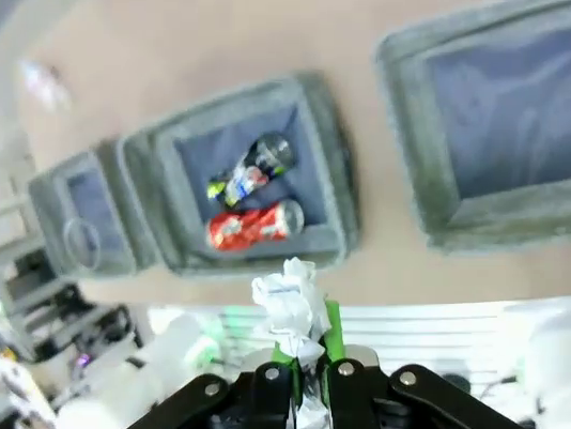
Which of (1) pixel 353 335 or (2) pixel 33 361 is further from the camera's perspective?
(2) pixel 33 361

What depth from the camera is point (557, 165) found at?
0.340 m

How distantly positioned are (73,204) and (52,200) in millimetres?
48

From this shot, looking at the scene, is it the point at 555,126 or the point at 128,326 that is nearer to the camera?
the point at 555,126

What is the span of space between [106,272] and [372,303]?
471 mm

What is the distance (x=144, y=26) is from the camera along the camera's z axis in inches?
20.59

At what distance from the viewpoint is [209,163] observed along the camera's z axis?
21.29 inches

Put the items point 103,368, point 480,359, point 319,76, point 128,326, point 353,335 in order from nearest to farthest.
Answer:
point 319,76, point 480,359, point 353,335, point 103,368, point 128,326

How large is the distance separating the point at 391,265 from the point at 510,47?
0.961 feet

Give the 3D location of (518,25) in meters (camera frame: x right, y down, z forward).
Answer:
(0.226, -0.189, 0.304)

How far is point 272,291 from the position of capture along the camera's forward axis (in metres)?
0.136

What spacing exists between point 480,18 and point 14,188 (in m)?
3.294

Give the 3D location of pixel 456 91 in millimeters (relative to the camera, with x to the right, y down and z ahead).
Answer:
(176, -129, 367)

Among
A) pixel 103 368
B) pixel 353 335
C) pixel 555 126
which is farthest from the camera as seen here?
pixel 103 368

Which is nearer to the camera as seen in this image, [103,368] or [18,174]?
[103,368]

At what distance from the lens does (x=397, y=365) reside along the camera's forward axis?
0.685 metres

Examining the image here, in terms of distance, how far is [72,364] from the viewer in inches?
85.00

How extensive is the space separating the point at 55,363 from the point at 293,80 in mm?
2386

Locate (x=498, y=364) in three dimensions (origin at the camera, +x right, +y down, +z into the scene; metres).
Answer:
(0.376, 0.263, 0.583)

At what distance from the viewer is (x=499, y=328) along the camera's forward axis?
56.8 centimetres

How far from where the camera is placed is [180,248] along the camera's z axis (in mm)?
571

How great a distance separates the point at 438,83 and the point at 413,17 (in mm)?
79

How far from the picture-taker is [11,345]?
169.6cm
